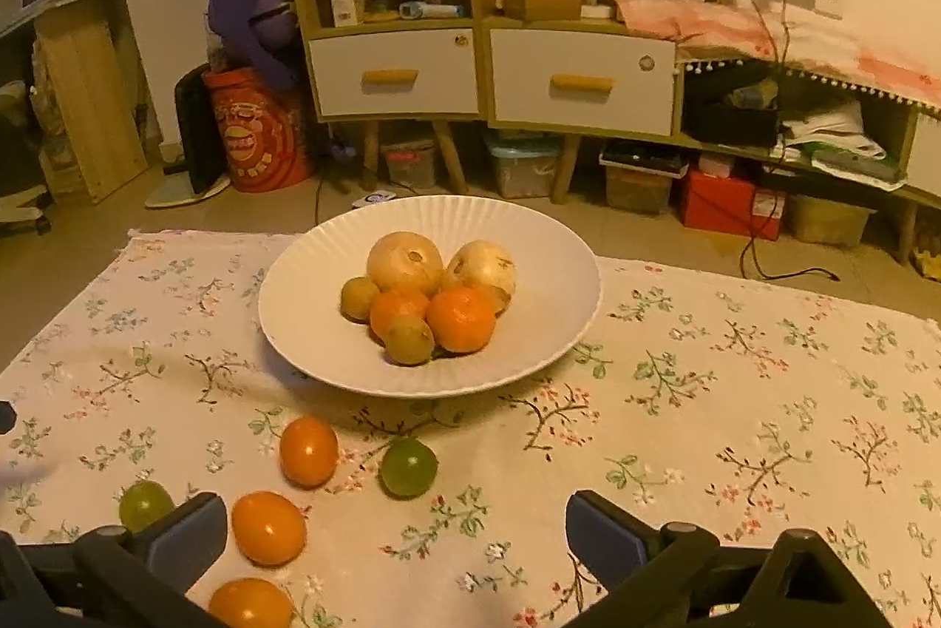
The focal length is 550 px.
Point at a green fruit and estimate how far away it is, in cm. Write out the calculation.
Position in the image: (406, 467)
Edge pixels: (395, 497), (420, 443)
Span in pixels = sqrt((420 - 395)^2 + (497 - 443)^2) = 60 px
True span: about 2.9 cm
Distance = focal length * true span / span in pixels = 550 * 2.9 / 60 = 26.6 cm
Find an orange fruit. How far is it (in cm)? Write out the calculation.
Position in the image: (460, 316)
Edge pixels: (453, 288), (469, 352)
Span in pixels = sqrt((469 - 453)^2 + (352 - 288)^2) = 66 px
True span: about 3.7 cm
Distance = focal length * true span / span in pixels = 550 * 3.7 / 66 = 30.8 cm
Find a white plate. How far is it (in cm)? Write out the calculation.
Position in the image: (558, 286)
Edge pixels: (260, 322), (598, 271)
Span in pixels = sqrt((598 - 260)^2 + (322 - 271)^2) = 342 px
True span: about 20.5 cm
Distance = focal length * true span / span in pixels = 550 * 20.5 / 342 = 33.0 cm
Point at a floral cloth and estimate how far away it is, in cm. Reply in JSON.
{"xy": [747, 410], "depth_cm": 26.2}
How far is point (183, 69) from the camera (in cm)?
146.4
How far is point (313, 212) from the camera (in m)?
1.23
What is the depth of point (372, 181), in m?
1.26
